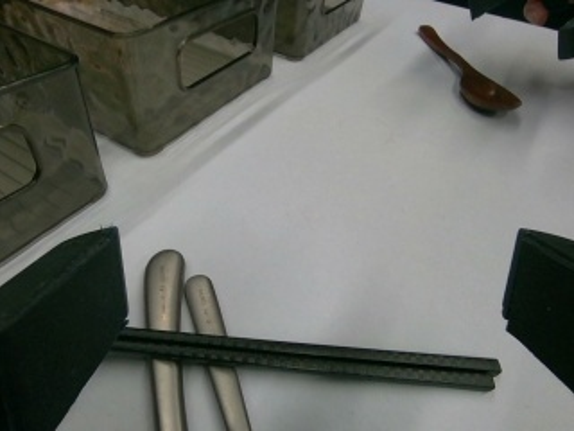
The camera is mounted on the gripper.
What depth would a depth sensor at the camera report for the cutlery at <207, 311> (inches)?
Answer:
Roughly 6.9 inches
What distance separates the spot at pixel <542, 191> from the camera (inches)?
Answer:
Roughly 10.5 inches
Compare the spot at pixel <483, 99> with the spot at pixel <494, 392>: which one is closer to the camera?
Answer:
The spot at pixel <494, 392>
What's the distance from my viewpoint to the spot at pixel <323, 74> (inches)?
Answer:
Roughly 13.8 inches
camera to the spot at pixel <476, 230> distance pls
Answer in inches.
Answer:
Roughly 9.2 inches
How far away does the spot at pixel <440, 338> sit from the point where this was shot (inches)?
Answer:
Roughly 7.1 inches
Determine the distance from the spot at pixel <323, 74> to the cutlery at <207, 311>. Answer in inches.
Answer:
Roughly 10.0 inches
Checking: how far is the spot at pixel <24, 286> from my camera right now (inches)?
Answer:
Roughly 2.4 inches
